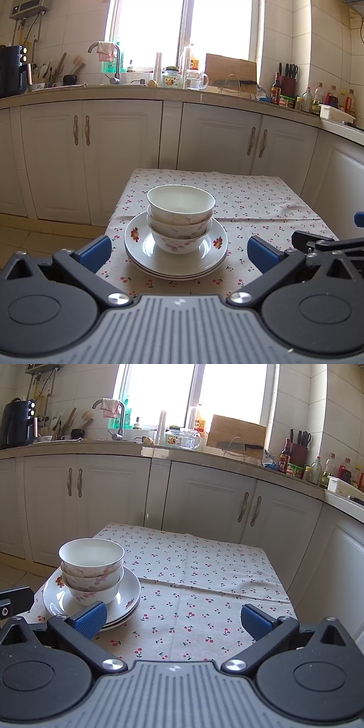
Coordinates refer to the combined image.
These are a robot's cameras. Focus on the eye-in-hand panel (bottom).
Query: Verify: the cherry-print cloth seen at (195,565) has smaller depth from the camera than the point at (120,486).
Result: Yes
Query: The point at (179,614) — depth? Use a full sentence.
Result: Looking through the camera, the point at (179,614) is about 0.380 metres away.
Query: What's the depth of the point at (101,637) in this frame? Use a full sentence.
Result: From where the picture was taken, the point at (101,637) is about 0.300 metres away.
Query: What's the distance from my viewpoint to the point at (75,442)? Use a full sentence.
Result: The distance from the camera to the point at (75,442) is 0.774 metres.
